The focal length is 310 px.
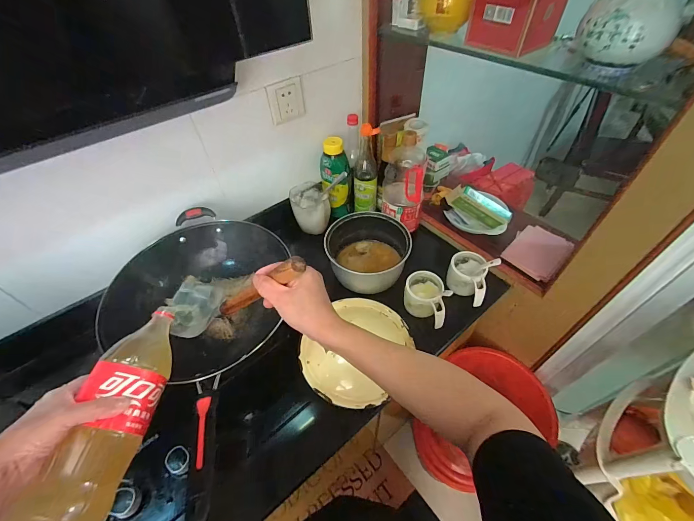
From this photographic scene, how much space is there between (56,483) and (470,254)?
76.5 centimetres

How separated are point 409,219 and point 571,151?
4.453ft

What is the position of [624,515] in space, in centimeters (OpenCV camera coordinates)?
(49.8, 45.5, 55.0)

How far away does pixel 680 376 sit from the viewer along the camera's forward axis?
45.6 cm

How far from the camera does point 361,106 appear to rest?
819 millimetres

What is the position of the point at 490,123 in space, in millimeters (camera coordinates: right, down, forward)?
(848, -811, 1817)

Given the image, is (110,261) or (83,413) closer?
(83,413)

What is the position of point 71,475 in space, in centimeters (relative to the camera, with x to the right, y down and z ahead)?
(-29.9, 23.3, 33.5)

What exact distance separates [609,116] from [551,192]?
2.397 ft

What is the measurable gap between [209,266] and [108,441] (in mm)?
327

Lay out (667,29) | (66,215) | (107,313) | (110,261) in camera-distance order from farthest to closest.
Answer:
(110,261) → (66,215) → (107,313) → (667,29)

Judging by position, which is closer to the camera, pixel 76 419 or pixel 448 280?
pixel 76 419

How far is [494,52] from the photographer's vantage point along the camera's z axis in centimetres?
56.3

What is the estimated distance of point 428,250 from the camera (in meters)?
0.94

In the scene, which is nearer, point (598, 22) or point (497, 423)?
point (497, 423)

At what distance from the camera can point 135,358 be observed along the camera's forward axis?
0.40 meters

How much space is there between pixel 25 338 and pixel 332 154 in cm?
79.3

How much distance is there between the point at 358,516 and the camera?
373 mm

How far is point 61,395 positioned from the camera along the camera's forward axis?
14.30 inches

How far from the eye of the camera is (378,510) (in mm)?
371

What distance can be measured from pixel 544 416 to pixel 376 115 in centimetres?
91.2

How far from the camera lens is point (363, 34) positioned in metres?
0.72

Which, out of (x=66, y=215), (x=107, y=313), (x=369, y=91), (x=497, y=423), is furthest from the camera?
(x=369, y=91)
